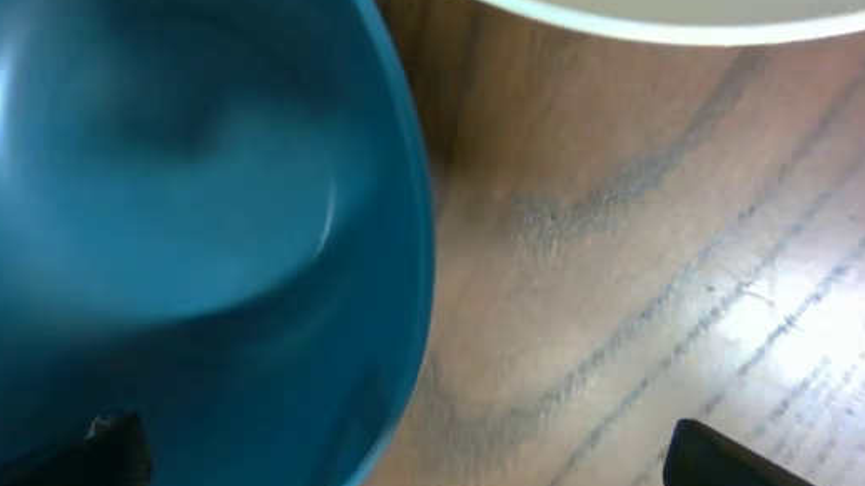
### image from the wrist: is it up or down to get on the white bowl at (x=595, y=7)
up

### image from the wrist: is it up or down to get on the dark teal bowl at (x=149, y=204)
up

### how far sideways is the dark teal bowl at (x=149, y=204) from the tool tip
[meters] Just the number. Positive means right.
-0.078

